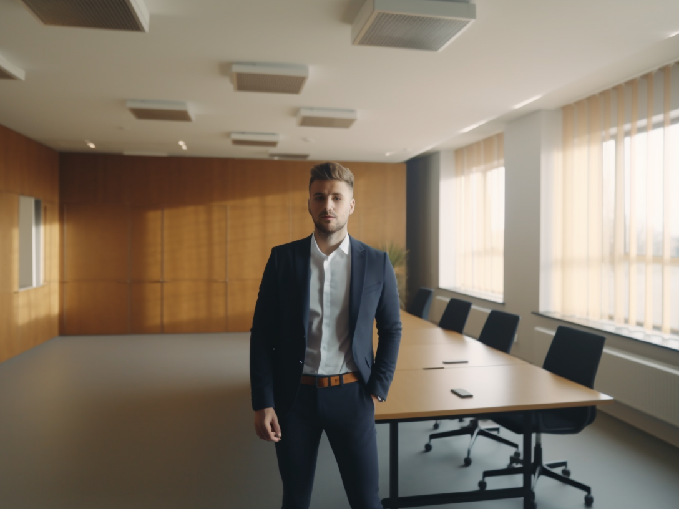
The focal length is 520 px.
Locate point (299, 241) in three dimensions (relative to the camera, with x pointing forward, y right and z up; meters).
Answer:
(2.01, -0.16, 0.05)

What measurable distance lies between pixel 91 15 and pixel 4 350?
5.47 metres

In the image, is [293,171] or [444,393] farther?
[293,171]

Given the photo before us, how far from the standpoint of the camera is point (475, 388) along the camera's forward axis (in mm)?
2991

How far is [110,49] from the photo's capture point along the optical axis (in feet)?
13.7

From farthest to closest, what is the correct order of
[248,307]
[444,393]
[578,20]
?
[248,307]
[578,20]
[444,393]

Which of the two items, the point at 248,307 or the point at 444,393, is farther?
the point at 248,307

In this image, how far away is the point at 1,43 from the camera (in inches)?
160

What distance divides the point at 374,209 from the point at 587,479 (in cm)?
688

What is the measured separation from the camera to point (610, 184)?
17.7 ft

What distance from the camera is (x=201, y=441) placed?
4243mm

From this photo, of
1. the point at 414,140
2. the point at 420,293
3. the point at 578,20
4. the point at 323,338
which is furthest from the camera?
the point at 414,140

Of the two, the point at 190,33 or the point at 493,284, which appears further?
the point at 493,284

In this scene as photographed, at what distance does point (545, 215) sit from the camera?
6.30 meters

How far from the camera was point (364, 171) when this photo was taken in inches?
393

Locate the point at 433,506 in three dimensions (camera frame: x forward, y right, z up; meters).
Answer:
(3.24, 0.59, -1.58)

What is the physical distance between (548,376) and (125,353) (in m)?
6.28

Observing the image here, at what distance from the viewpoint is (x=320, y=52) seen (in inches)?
166

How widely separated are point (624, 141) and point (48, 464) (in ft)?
19.1

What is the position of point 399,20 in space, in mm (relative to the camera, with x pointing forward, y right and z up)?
(3339, 388, 1507)

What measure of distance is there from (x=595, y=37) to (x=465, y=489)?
3395 mm

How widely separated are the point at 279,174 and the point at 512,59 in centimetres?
582

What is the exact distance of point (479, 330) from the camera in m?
7.81
